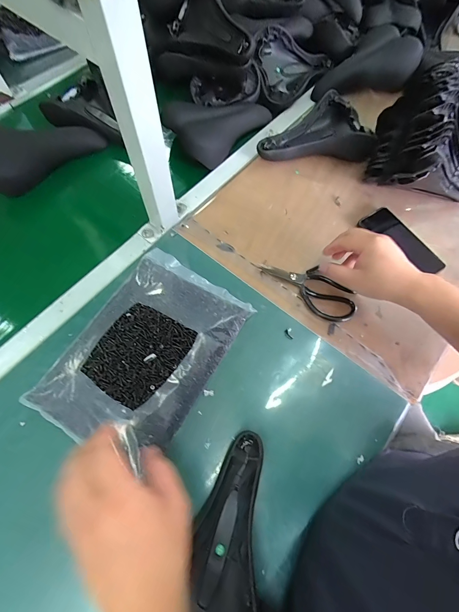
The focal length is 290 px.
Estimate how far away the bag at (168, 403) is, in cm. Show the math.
Edges: (196, 274), (76, 442)
Actual span ≈ 31.4 cm
Span in the image = √((196 − 76)² + (442 − 274)²) = 206 px
Distance from the camera = focal length × actual span ÷ span in the image = 290 × 31.4 ÷ 206 = 44.2 cm
